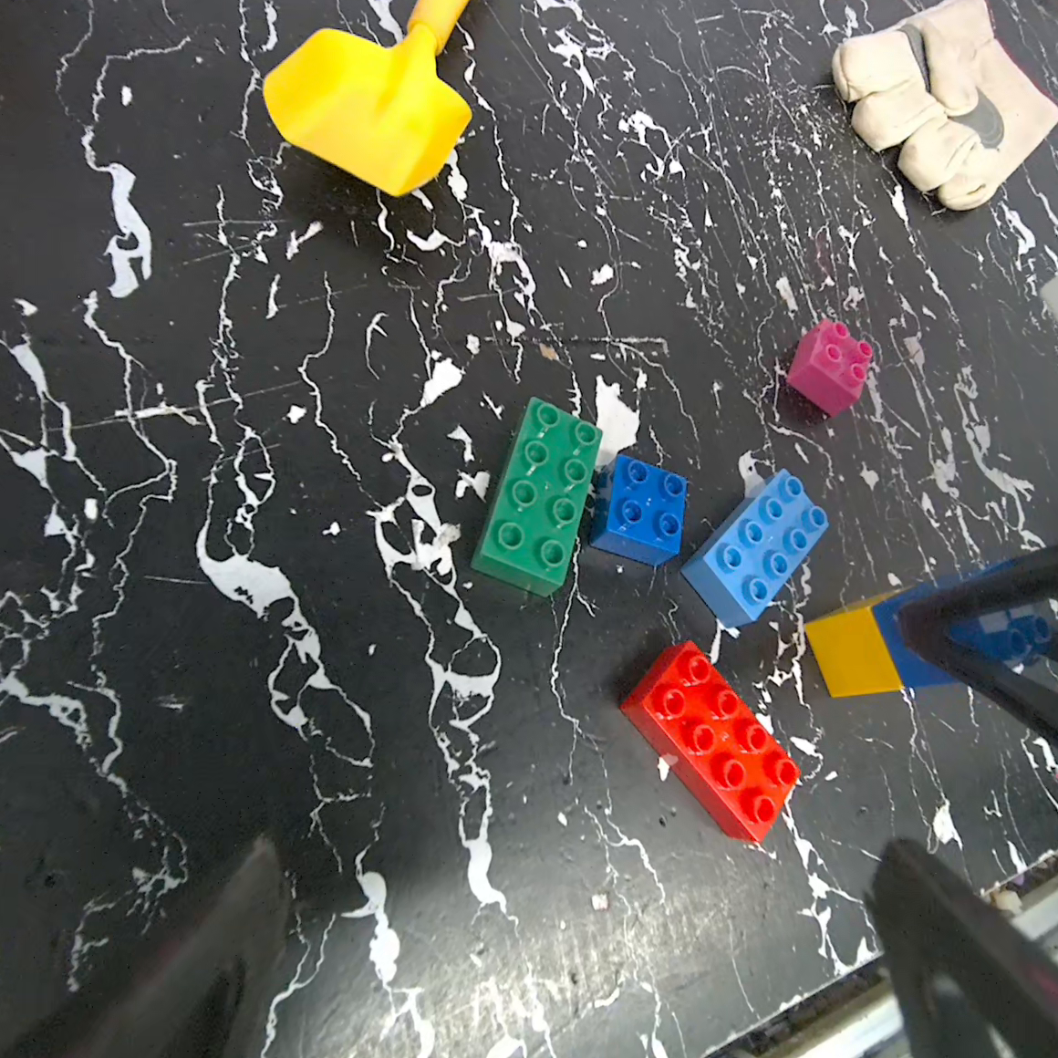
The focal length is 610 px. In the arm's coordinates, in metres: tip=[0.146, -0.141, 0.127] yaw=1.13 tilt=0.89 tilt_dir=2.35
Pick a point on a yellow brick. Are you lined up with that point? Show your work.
Yellow brick: pixel (848, 645)
Going straight down, the gripper lands at: (440, 820)
Error right in the image ≈ 0.160 m
Error up in the image ≈ 0.060 m
Image right, in the arm's axes = (cos(yaw), sin(yaw)) = (cos(1.13), sin(1.13)) = (0.427, 0.904)
Image up, in the arm's axes = (-sin(yaw), cos(yaw)) = (-0.904, 0.427)
Move = error right × image right + error up × image up = 0.160 × (0.427, 0.904) + 0.060 × (-0.904, 0.427) = (0.014, 0.170) m
Goal = tip + move = (0.146, -0.141) + (0.014, 0.170) = (0.160, 0.029) m
Length of the move = √(0.014² + 0.170²) = 0.171 m
Lined up (within 0.02 m)? 0.171 ≥ 0.02, so no
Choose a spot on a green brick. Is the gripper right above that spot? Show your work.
Green brick: pixel (538, 497)
Going straight down, the gripper lands at: (440, 820)
Error right in the image ≈ 0.023 m
Error up in the image ≈ 0.101 m
Image right, in the arm's axes = (cos(yaw), sin(yaw)) = (cos(1.13), sin(1.13)) = (0.427, 0.904)
Image up, in the arm's axes = (-sin(yaw), cos(yaw)) = (-0.904, 0.427)
Move = error right × image right + error up × image up = 0.023 × (0.427, 0.904) + 0.101 × (-0.904, 0.427) = (-0.081, 0.064) m
Goal = tip + move = (0.146, -0.141) + (-0.081, 0.064) = (0.065, -0.077) m
Length of the move = √((-0.081)² + 0.064²) = 0.103 m
Lined up (within 0.02 m)? 0.103 ≥ 0.02, so no
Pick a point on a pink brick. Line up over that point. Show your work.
Pink brick: pixel (830, 368)
Going straight down, the gripper lands at: (440, 820)
Error right in the image ≈ 0.168 m
Error up in the image ≈ 0.187 m
Image right, in the arm's axes = (cos(yaw), sin(yaw)) = (cos(1.13), sin(1.13)) = (0.427, 0.904)
Image up, in the arm's axes = (-sin(yaw), cos(yaw)) = (-0.904, 0.427)
Move = error right × image right + error up × image up = 0.168 × (0.427, 0.904) + 0.187 × (-0.904, 0.427) = (-0.097, 0.232) m
Goal = tip + move = (0.146, -0.141) + (-0.097, 0.232) = (0.049, 0.091) m
Length of the move = √((-0.097)² + 0.232²) = 0.251 m
Lined up before the move (within 0.02 m)? 0.251 ≥ 0.02, so no
